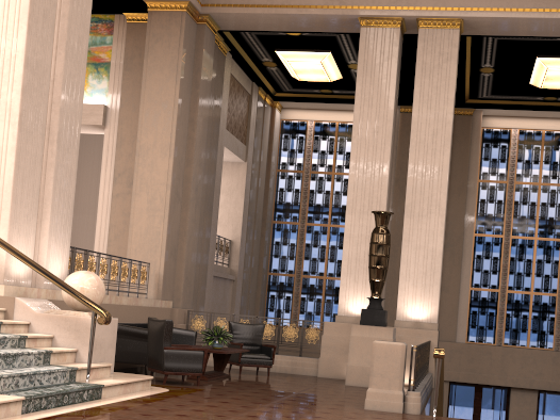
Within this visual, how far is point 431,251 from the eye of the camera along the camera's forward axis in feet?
53.0

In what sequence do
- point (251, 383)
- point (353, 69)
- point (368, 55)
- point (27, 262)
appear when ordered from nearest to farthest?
point (27, 262), point (251, 383), point (368, 55), point (353, 69)

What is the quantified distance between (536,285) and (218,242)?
797 cm

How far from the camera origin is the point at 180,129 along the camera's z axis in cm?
1682

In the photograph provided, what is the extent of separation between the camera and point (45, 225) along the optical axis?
11737mm

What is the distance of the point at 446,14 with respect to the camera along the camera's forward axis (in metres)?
16.4

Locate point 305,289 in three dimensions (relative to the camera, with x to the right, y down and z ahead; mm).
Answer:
(640, 2032, 23905)

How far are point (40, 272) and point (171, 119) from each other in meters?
7.13

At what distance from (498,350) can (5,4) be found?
48.5 feet

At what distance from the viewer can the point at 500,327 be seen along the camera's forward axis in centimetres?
2287

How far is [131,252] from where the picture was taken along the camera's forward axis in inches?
646

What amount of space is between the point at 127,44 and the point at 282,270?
840 cm

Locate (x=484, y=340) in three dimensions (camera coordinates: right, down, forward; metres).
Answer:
(5.03, 3.20, 22.91)

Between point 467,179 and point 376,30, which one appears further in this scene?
point 467,179

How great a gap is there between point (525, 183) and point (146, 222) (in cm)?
1078

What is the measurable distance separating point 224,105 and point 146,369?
706cm

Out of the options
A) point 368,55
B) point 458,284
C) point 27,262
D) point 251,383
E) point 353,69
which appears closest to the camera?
point 27,262

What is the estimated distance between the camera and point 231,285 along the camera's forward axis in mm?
21480

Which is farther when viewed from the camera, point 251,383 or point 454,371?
point 454,371

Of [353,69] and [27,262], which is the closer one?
[27,262]

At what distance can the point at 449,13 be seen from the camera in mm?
16427

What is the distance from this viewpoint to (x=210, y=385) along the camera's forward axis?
1238 centimetres

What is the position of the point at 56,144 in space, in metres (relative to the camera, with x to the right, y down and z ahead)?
(-2.81, -0.82, 11.86)
